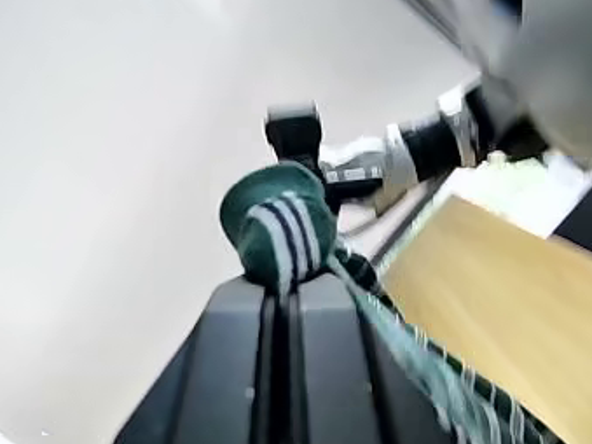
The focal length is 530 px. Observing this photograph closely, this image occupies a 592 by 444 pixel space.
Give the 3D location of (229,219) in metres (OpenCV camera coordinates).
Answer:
(-0.013, -0.001, 0.106)

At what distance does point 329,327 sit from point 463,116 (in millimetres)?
424

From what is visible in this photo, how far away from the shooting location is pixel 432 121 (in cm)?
47.5

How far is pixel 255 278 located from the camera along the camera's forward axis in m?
0.089

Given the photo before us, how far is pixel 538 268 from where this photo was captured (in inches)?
22.90

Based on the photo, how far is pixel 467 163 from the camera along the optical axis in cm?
47.7

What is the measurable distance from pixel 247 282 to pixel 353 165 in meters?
0.360

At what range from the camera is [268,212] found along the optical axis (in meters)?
0.094

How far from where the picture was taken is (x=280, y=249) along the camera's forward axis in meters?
0.090

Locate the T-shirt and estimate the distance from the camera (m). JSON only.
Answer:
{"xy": [283, 222], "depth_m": 0.093}

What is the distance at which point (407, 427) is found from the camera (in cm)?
6.3

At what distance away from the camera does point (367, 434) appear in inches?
2.44

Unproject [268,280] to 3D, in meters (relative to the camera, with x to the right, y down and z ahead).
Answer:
(-0.005, 0.010, 0.087)
